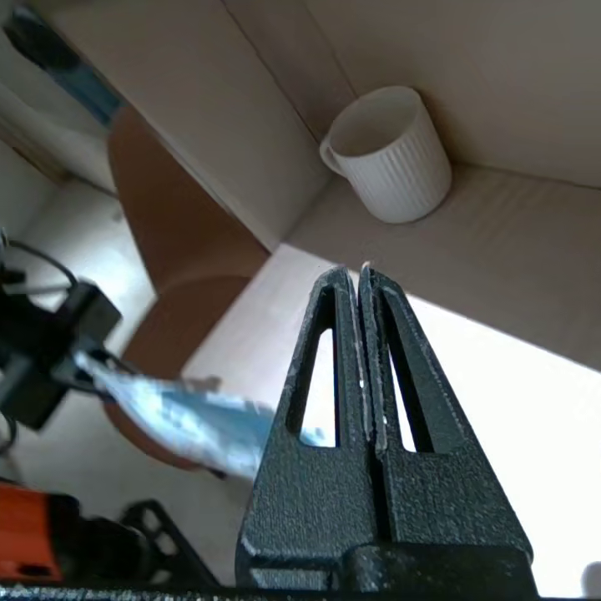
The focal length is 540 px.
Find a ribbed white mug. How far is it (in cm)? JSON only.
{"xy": [390, 158], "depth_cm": 47.5}
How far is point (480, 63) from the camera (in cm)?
43.4
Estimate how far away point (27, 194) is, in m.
2.516
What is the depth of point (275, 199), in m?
0.580
